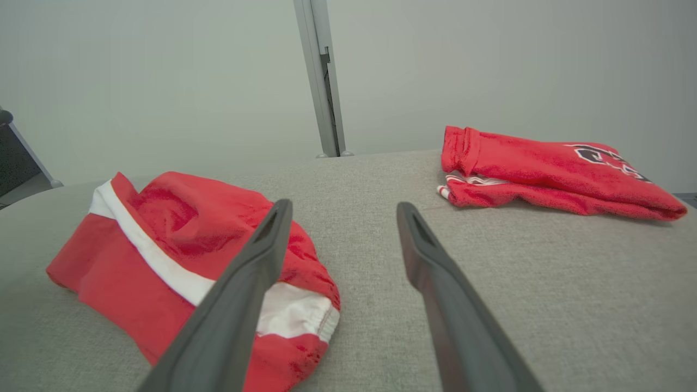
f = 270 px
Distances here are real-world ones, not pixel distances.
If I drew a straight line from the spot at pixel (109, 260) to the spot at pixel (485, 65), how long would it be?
around 698 mm
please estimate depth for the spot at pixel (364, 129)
around 686 mm
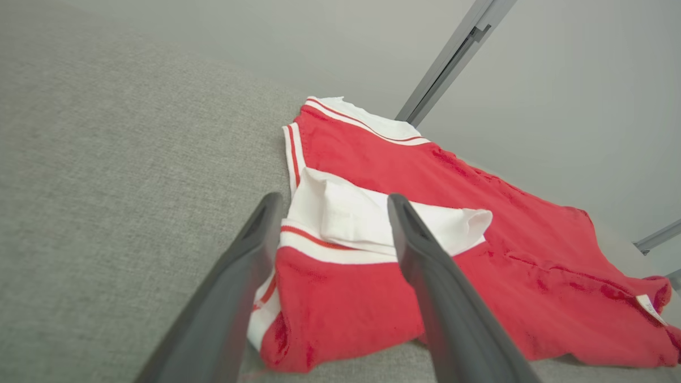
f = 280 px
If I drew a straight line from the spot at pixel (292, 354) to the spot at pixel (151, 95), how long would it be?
around 202 mm
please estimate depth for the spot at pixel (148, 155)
around 164 mm
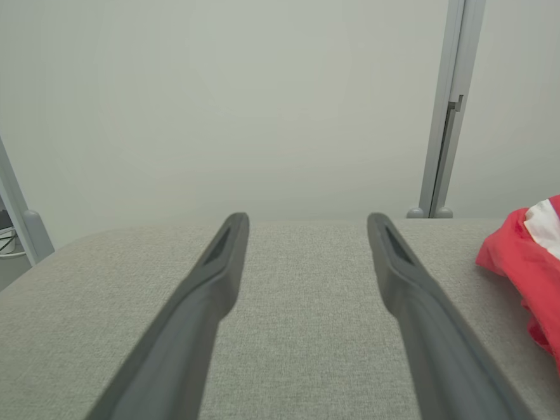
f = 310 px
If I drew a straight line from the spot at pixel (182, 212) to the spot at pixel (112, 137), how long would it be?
around 225 mm
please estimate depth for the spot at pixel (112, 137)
around 724 mm
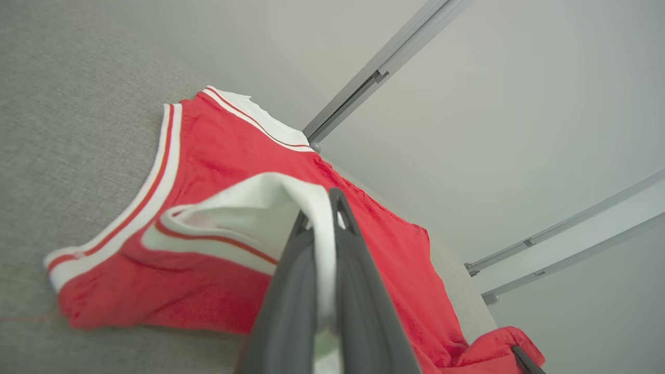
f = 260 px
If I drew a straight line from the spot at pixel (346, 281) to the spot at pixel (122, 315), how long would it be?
around 123 mm
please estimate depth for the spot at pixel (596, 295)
around 950 mm
